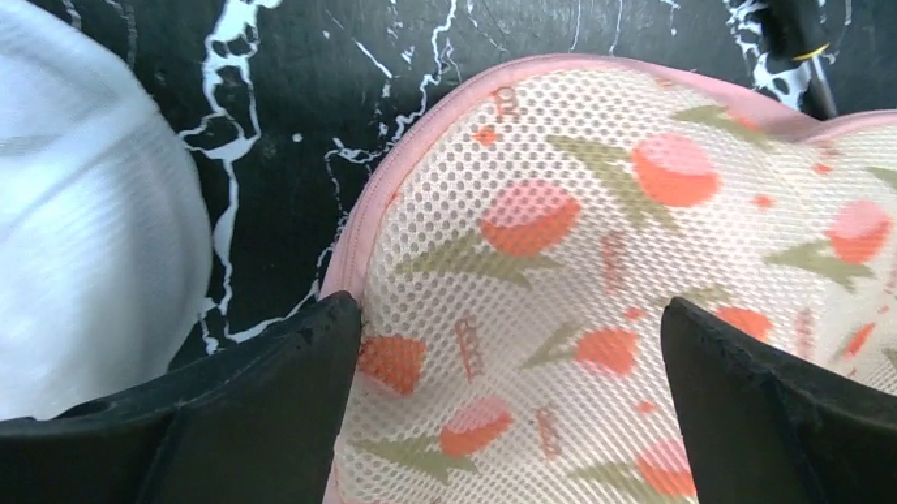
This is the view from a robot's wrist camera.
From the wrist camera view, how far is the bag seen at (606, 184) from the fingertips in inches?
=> 1.9
